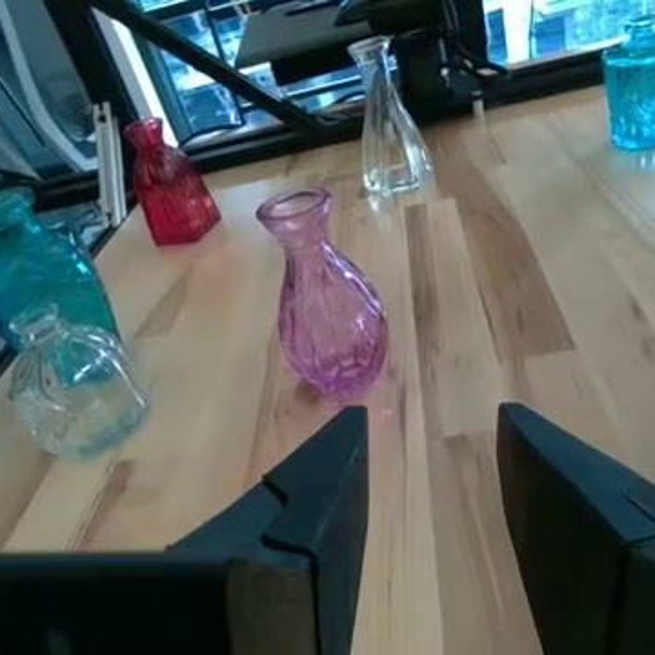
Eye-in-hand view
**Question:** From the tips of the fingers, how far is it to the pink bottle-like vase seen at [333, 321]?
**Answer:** 7.9 inches

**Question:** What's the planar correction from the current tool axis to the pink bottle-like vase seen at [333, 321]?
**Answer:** left 1.4 inches, down 1.9 inches

